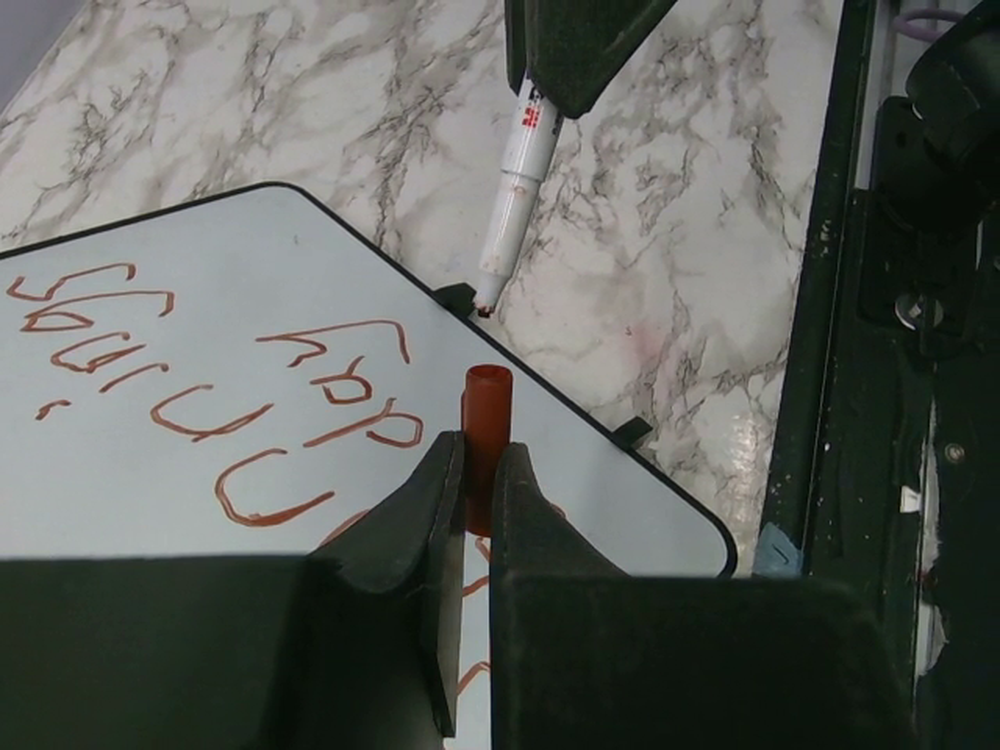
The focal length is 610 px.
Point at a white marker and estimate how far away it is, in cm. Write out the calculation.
Location: (533, 139)
Endpoints: (486, 317), (543, 97)
Apparent size = sqrt((543 - 486)^2 + (317 - 97)^2) = 227 px
True size: about 4.5 cm
Depth = focal length * true size / apparent size = 610 * 4.5 / 227 = 12.1 cm
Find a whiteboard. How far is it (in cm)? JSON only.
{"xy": [227, 375], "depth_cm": 33.1}
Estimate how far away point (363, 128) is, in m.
0.52
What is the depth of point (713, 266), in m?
0.44
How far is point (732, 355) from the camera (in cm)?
41.4
